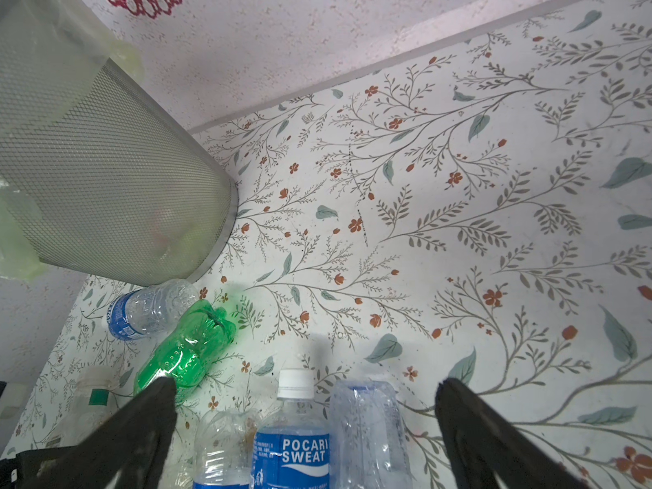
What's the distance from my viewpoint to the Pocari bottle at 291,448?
7.8 inches, roughly.
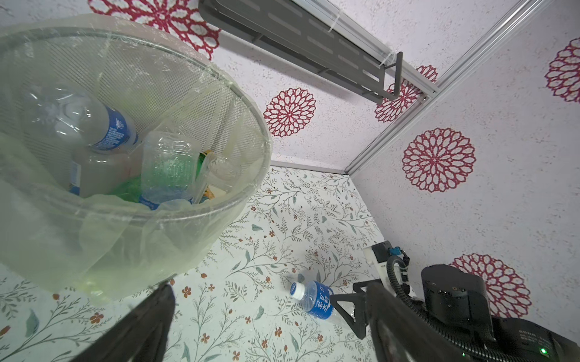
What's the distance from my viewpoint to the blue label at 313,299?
16.8 inches, roughly.
